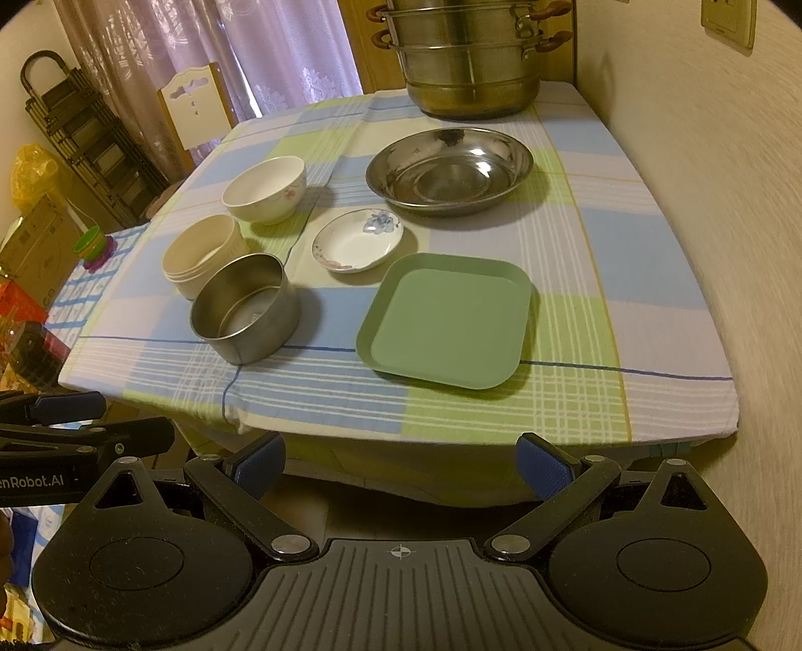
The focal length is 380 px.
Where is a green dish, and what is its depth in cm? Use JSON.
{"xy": [446, 319], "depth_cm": 33.5}
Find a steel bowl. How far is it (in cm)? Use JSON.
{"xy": [441, 173], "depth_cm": 47.5}
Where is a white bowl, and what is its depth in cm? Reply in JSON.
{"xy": [263, 182], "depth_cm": 49.9}
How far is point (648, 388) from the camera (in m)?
0.256
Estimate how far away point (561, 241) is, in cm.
36.5
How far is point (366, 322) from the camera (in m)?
0.336
